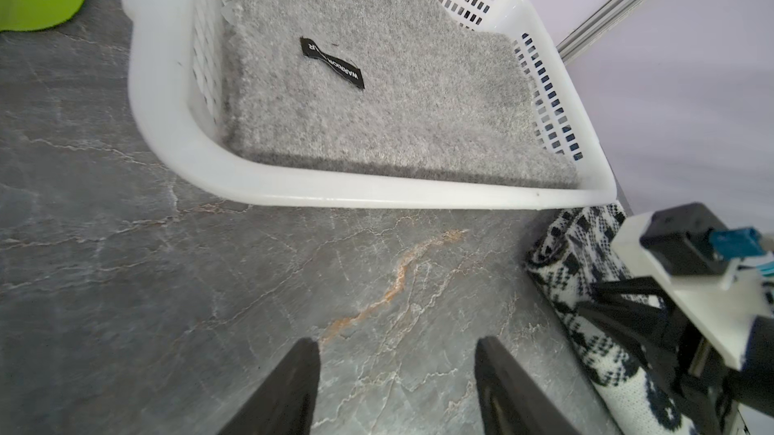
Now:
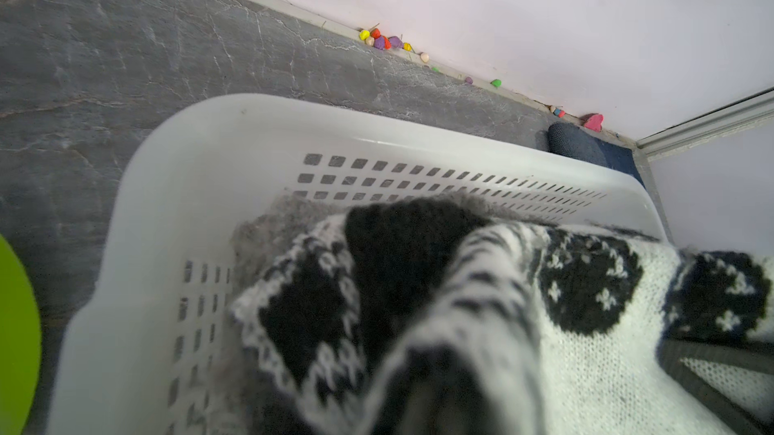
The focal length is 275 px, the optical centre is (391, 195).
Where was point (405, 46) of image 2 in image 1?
out of view
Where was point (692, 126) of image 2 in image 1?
[587, 26]
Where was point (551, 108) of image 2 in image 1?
hidden
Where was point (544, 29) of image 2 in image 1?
out of view
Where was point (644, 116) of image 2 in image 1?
[548, 16]
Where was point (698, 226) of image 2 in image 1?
[603, 102]
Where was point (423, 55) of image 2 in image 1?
out of view
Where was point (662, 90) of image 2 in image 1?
out of view
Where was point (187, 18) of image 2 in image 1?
out of view
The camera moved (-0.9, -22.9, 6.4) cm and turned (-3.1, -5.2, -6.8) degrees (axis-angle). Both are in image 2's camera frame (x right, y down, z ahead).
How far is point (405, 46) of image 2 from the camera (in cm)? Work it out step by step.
Match in image 1: out of view, so can't triangulate
Estimated depth ≈ 31.4 cm
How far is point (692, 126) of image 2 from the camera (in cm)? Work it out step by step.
Match in image 1: (587, 26)
Lens distortion: small, but non-square pixels can throw off triangulation
Estimated depth ≈ 52.5 cm
